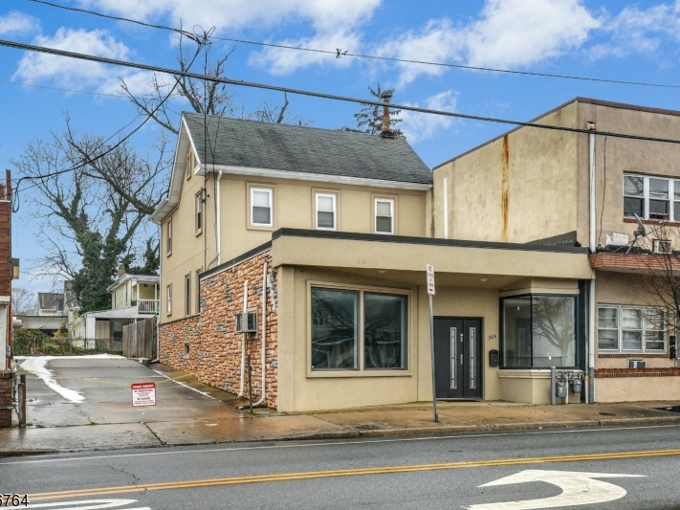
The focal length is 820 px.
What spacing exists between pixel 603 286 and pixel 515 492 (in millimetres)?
13608

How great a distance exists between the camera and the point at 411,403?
787 inches

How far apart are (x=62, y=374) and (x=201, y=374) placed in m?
5.38

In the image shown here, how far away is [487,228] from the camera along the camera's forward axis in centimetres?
2491

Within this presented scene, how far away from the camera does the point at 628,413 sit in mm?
18490

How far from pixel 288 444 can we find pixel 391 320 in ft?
22.6

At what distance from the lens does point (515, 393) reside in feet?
68.8

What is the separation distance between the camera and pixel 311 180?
27619mm

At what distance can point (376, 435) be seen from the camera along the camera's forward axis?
1520cm

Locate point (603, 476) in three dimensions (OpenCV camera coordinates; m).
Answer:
(3.19, 2.68, 9.88)

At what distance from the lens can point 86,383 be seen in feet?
82.0

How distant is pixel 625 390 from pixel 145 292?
119 feet

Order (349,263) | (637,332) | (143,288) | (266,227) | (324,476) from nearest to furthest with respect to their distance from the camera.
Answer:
1. (324,476)
2. (349,263)
3. (637,332)
4. (266,227)
5. (143,288)

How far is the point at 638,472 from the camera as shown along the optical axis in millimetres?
10163

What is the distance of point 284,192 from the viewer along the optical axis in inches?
1074

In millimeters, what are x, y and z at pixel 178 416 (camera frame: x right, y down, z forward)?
(-3455, 3455, 17500)

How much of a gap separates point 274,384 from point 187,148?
1412 centimetres

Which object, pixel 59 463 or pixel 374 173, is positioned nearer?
pixel 59 463

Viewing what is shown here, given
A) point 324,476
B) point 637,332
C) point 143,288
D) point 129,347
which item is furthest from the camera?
point 143,288

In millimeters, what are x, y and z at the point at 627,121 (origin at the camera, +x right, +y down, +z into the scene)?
(7596, -3508, 21497)

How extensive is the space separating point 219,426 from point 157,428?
118 cm

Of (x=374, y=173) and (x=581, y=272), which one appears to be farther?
(x=374, y=173)

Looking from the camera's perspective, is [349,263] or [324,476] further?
[349,263]
